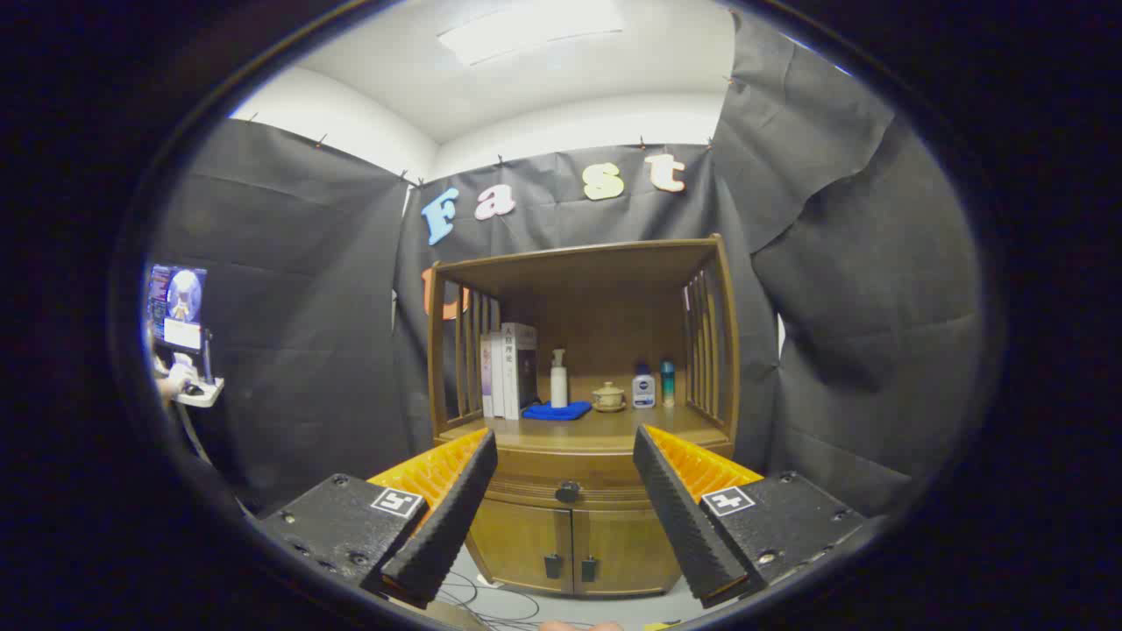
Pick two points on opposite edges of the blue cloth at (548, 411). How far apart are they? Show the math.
Actual size ≈ 15.4 cm
Edge pixels: (525, 411), (588, 411)
Apparent size = 588 - 525 = 63 px
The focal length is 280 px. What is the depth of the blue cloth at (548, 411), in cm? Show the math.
Depth = focal length · actual size / apparent size = 280 · 15.4 / 63 = 68.4 cm
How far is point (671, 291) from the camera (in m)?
0.736
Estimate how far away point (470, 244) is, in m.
1.356
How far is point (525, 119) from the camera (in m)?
2.055
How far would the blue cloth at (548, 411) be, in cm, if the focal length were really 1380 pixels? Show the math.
Depth = focal length · actual size / apparent size = 1380 · 15.4 / 63 = 337.3 cm
